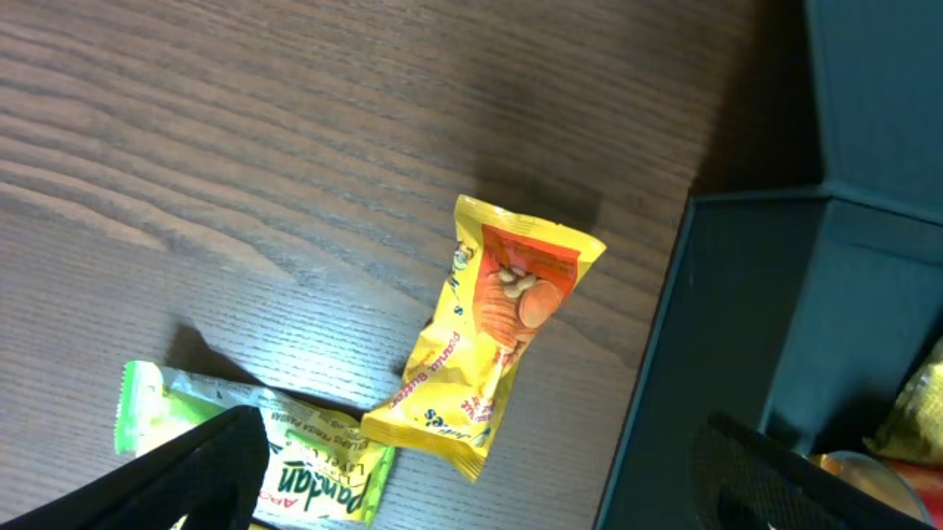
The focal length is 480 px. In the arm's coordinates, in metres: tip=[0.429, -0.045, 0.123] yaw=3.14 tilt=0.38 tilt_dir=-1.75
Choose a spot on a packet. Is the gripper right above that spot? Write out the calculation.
Packet: pixel (522, 262)
Going straight down, the gripper lands at: (455, 324)
Error right in the picture ≈ 0.026 m
Error up in the picture ≈ 0.027 m
Picture right, in the arm's axes = (cos(yaw), sin(yaw)) = (cos(3.14), sin(3.14)) = (-1.000, 0.002)
Picture up, in the arm's axes = (-sin(yaw), cos(yaw)) = (-0.002, -1.000)
Move = error right × picture right + error up × picture up = 0.026 × (-1.000, 0.002) + 0.027 × (-0.002, -1.000) = (-0.026, -0.027) m
New position = tip + move = (0.429, -0.045) + (-0.026, -0.027) = (0.403, -0.072) m
Length of the move = √((-0.026)² + (-0.027)²) = 0.037 m
Lined up (within 0.02 m)? 0.037 ≥ 0.02, so no
